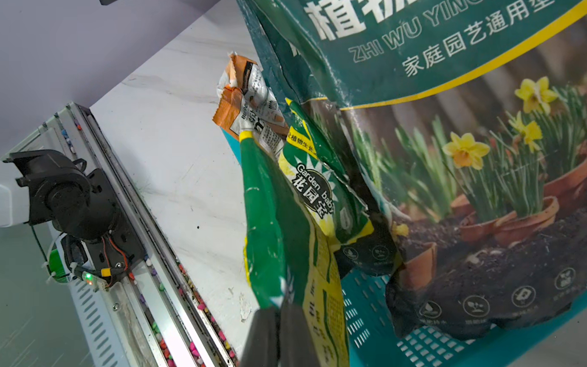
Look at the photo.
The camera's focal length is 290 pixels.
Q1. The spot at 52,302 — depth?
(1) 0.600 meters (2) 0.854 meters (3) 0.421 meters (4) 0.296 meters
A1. (3) 0.421 meters

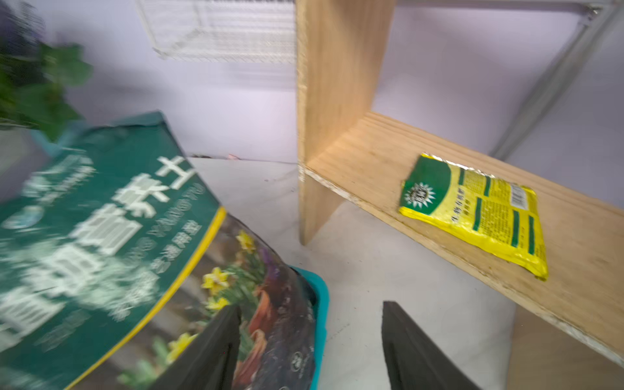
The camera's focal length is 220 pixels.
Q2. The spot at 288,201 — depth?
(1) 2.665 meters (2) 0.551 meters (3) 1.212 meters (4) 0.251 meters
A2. (2) 0.551 meters

